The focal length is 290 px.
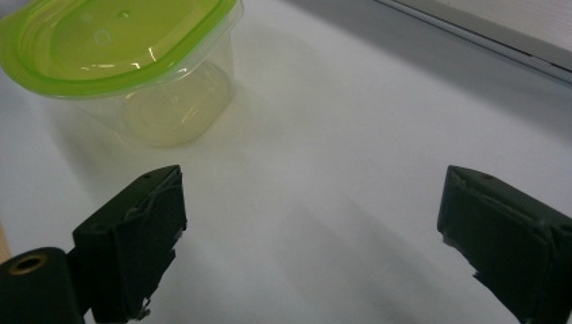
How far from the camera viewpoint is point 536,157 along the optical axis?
14.4 centimetres

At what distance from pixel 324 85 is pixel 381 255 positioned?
0.343ft

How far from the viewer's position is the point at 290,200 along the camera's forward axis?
14.6 centimetres

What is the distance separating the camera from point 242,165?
15.9cm

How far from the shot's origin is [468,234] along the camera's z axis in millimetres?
78

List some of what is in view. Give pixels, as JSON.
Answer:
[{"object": "tub", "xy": [127, 61]}]

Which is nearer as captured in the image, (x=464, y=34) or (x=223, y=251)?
(x=223, y=251)

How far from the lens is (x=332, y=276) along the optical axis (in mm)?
126

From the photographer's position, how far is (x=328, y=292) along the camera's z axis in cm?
12.3

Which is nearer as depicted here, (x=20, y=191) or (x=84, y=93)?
(x=84, y=93)

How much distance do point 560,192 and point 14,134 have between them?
1.008ft

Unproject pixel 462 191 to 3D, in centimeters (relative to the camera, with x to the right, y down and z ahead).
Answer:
(4.7, 0.8, 7.8)

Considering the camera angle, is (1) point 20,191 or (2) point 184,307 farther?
(1) point 20,191

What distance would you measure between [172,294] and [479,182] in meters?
0.126

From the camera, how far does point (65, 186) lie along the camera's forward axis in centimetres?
16.4

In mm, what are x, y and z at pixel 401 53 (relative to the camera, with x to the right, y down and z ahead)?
(75, -70, 189)

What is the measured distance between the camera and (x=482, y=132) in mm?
154

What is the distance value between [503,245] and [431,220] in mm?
69
